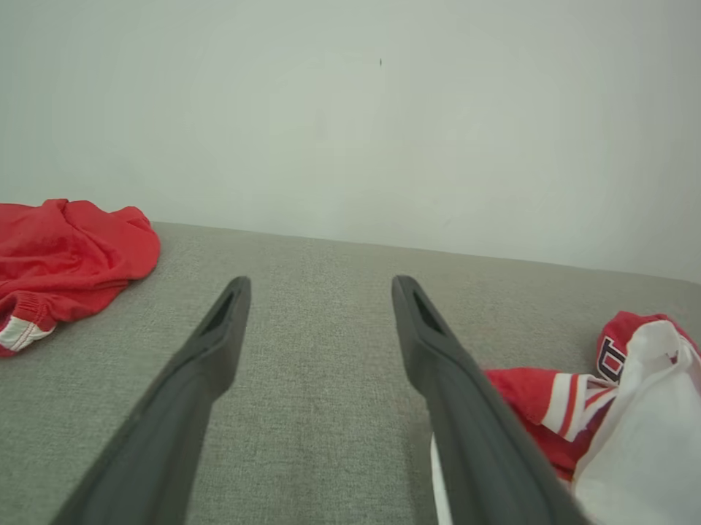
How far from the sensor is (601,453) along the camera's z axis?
0.679 feet

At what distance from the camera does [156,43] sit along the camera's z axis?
518 millimetres

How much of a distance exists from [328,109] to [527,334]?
0.456 m

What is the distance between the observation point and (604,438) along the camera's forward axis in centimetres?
20.7

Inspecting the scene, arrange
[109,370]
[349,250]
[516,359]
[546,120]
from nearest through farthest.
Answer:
[109,370] → [516,359] → [349,250] → [546,120]

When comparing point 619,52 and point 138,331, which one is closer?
point 138,331

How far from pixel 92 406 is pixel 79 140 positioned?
0.551 metres

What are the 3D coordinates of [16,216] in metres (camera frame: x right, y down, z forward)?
(-0.357, -0.050, 0.335)

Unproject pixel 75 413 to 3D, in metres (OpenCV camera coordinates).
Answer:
(-0.167, 0.092, 0.190)

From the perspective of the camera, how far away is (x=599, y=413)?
20.7 cm

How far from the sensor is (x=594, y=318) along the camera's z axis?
394 mm

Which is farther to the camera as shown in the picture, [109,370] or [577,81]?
[577,81]

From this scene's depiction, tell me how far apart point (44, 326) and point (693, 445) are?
414 mm

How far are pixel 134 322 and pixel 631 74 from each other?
0.821 m

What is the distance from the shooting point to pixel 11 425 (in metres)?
0.176

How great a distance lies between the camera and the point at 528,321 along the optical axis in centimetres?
36.2

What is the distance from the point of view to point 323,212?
65.7cm

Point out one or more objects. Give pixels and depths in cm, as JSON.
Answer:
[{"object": "garment", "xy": [651, 408], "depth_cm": 20.7}]
